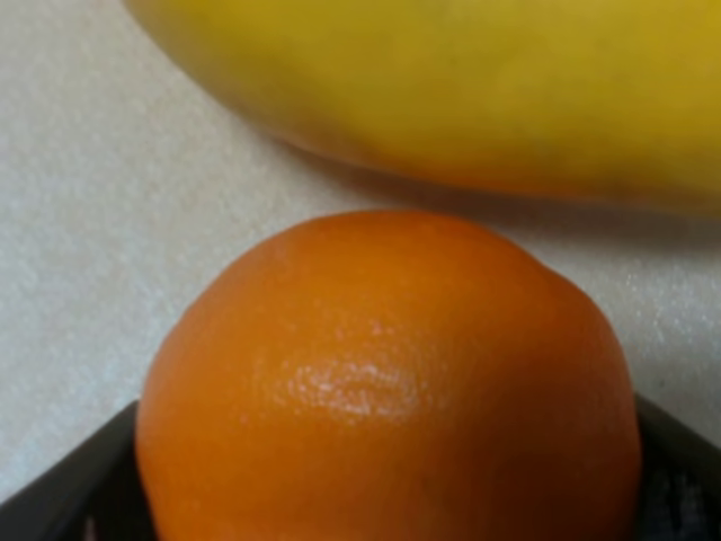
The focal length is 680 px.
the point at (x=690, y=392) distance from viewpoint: 5.7 inches
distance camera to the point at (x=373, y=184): 5.2 inches
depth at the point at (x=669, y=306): 5.5 inches
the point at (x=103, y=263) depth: 5.4 inches
